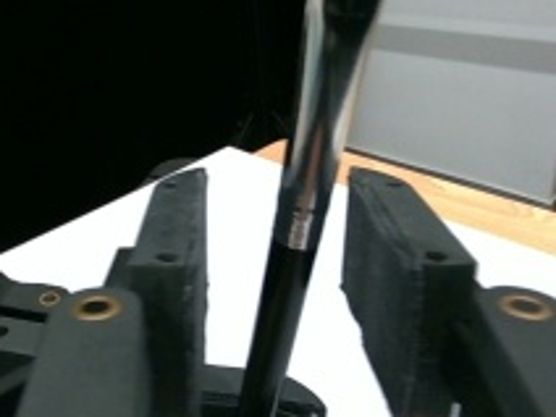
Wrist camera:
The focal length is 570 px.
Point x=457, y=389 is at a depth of 3 in.
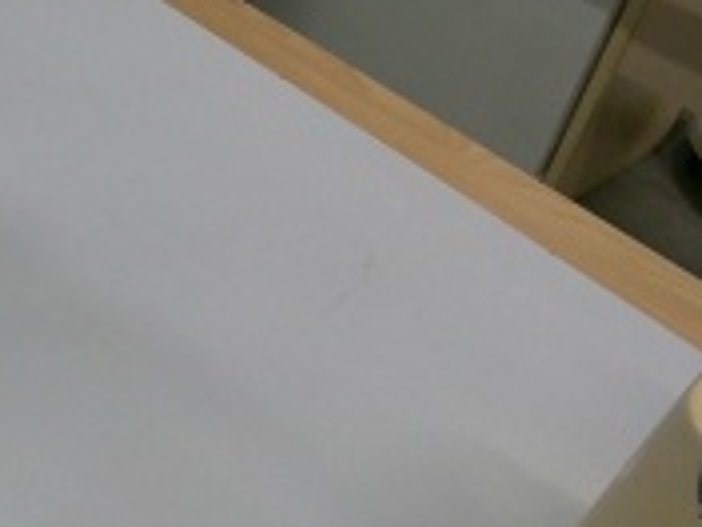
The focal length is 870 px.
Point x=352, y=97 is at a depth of 23 in.
